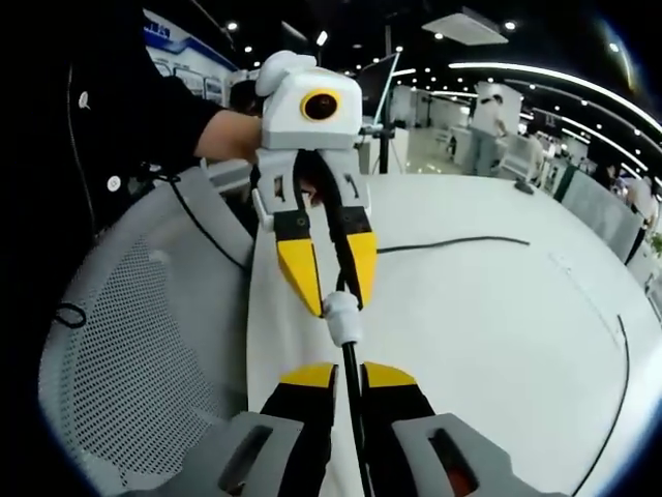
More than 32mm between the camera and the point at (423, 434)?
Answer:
Yes
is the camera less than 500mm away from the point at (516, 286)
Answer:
Yes
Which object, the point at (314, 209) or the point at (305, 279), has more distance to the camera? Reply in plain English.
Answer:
The point at (314, 209) is further.
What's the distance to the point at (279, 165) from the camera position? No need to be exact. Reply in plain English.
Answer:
I'd say 152mm.
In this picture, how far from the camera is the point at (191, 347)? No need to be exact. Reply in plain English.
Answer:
Roughly 158mm.
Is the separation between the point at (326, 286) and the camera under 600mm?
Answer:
Yes
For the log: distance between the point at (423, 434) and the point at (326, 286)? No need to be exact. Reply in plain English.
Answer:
Approximately 233mm.
